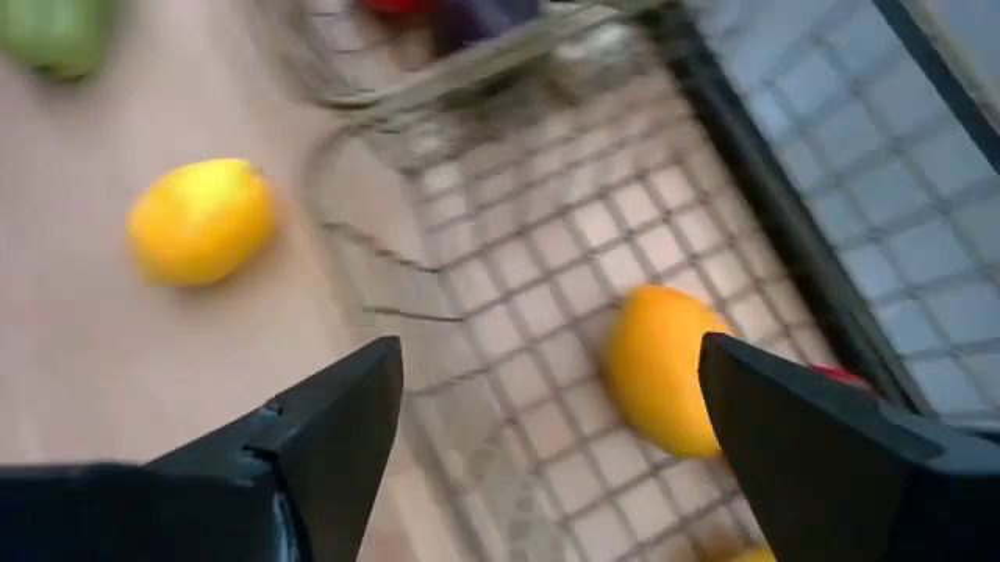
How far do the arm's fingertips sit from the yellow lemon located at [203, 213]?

roughly 194 millimetres

